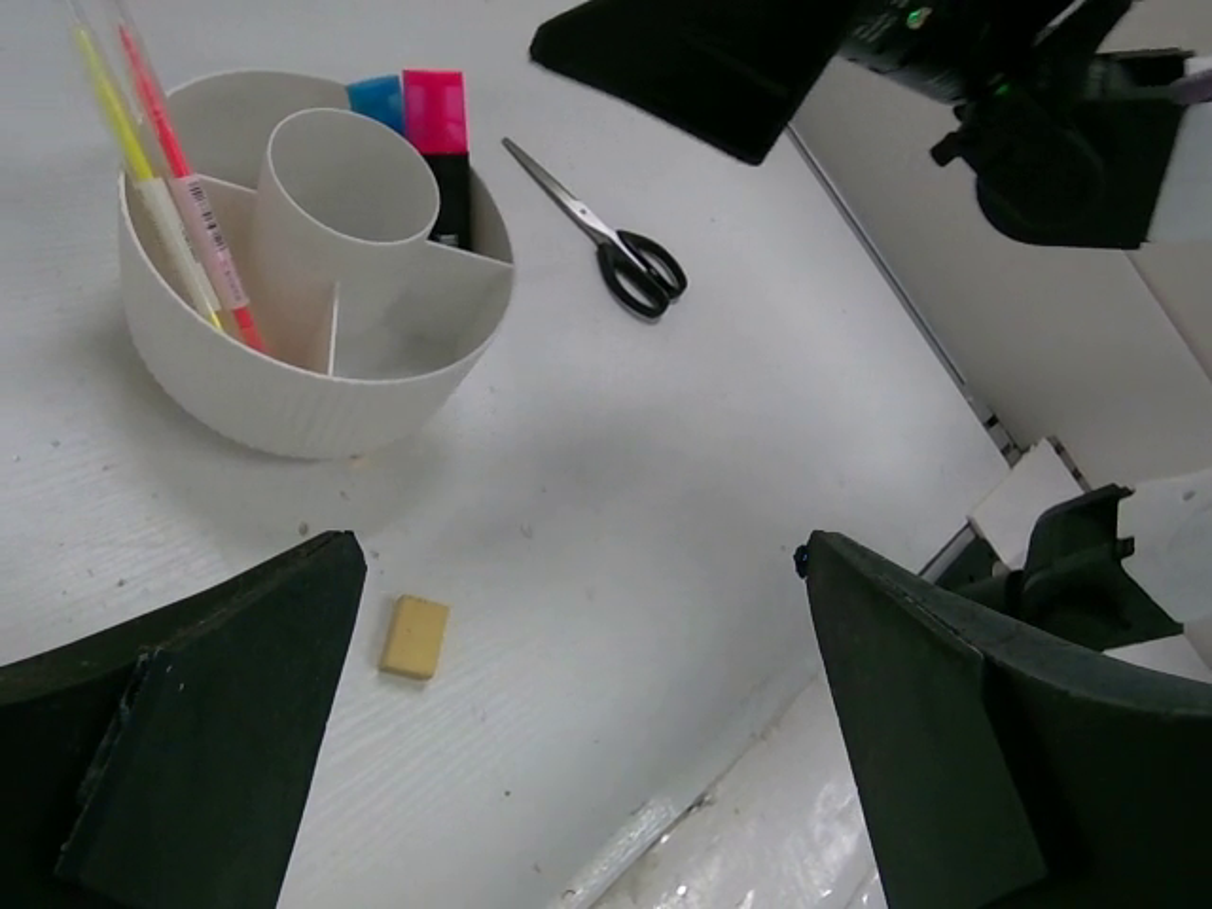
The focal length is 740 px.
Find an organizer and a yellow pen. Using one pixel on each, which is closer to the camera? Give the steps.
Organizer: pixel (375, 317), depth ≈ 30.4 cm
Yellow pen: pixel (154, 194), depth ≈ 25.3 cm
Depths: 25.3 < 30.4
Closer to the camera: yellow pen
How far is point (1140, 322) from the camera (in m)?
0.639
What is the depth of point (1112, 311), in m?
0.649
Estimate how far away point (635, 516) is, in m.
0.422
